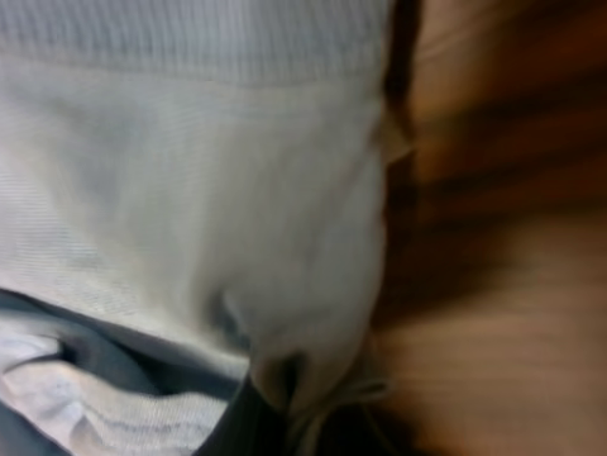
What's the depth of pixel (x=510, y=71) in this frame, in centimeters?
5.6 centimeters or so.
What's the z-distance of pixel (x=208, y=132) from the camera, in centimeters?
Maybe 7.4 centimeters.
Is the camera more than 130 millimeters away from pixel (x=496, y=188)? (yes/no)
no
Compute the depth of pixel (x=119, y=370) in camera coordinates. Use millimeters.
I'd estimate 117 millimeters.
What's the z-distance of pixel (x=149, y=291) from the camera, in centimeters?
Its depth is about 10.1 centimeters.
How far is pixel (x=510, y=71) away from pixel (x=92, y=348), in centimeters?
Estimated: 12.2 centimeters.
